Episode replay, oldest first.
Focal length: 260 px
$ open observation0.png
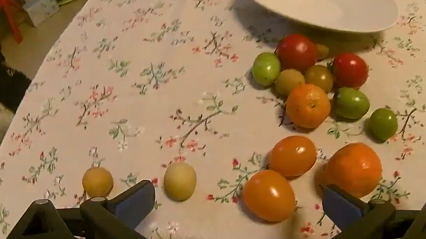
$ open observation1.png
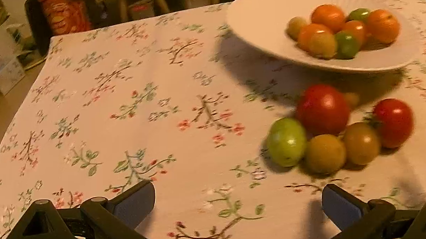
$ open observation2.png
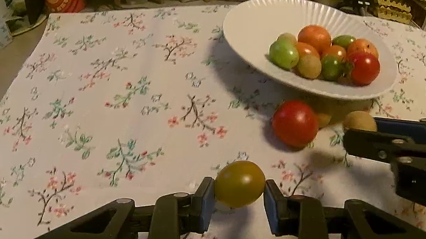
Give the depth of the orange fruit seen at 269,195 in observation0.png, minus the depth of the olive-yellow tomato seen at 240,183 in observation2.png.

2.2 cm

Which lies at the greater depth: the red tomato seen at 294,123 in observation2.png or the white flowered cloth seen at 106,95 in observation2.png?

The white flowered cloth

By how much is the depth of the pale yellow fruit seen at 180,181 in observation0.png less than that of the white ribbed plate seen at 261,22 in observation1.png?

9.4 cm

